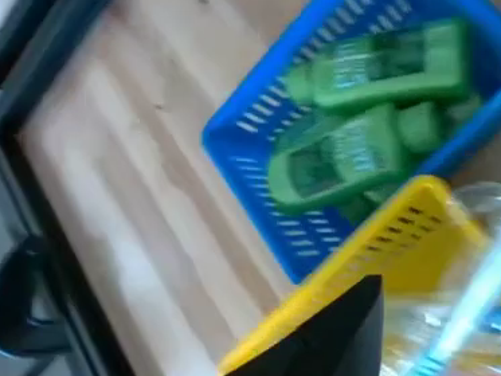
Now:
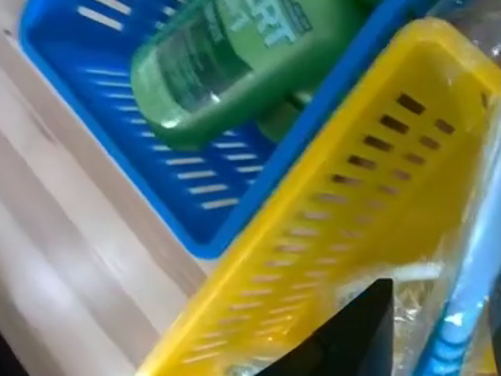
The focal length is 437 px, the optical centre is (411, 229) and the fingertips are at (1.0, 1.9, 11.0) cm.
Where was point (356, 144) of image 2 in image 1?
[382, 231]
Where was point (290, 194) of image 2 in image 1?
[342, 254]
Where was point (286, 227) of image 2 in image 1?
[336, 273]
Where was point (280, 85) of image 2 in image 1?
[356, 190]
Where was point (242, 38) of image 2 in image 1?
[341, 164]
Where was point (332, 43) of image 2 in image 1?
[393, 175]
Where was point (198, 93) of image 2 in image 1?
[310, 188]
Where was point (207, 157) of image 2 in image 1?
[302, 222]
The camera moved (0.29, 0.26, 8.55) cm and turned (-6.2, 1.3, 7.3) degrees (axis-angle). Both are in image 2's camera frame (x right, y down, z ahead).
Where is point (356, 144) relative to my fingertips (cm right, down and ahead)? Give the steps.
In image 1: (382, 231)
Lens distortion: small
Without the rotation = (382, 231) rotated by (6.2, -1.3, -7.3) degrees = (369, 188)
Disparity in y = 188 - 144 = 44 px
Pixels from centre = 188 - 229 = -41 px
Depth = (focal length × move down - pixels from centre × move ahead) / disparity = (437 × 0.26 - (-41) × 8.55) / 44 = (113.62 - (-350.55)) / 44 = 464.17 / 44 = 10.5 cm
Right of the camera = (x - centre x) × depth / focal length = (356 - 411) × 10.5 / 437 = -1.3 cm
Down from the camera = (y - centre y) × depth / focal length = (144 - 229) × 10.5 / 437 = -2.0 cm
Offset = (right, down, depth) - fingertips = (-1.3, -2.0, 10.5) - (1.0, 1.9, 11.0) = (-2.3, -3.9, -0.5) cm
Between the fingers? no
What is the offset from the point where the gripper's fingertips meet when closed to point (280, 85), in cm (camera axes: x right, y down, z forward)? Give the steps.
In image 1: (356, 190)
Lens distortion: small
Without the rotation = (356, 190) rotated by (6.2, -1.3, -7.3) degrees = (337, 150)
Disparity in y = 150 - 85 = 65 px
Pixels from centre = 150 - 229 = -79 px
Depth = (focal length × move down - pixels from centre × move ahead) / disparity = (437 × 0.26 - (-79) × 8.55) / 65 = (113.62 - (-675.45)) / 65 = 789.07 / 65 = 12.1 cm
Right of the camera = (x - centre x) × depth / focal length = (280 - 411) × 12.1 / 437 = -3.6 cm
Down from the camera = (y - centre y) × depth / focal length = (85 - 229) × 12.1 / 437 = -4.0 cm
Offset = (right, down, depth) - fingertips = (-3.6, -4.0, 12.1) - (1.0, 1.9, 11.0) = (-4.6, -5.9, 1.1) cm
Between the fingers? no
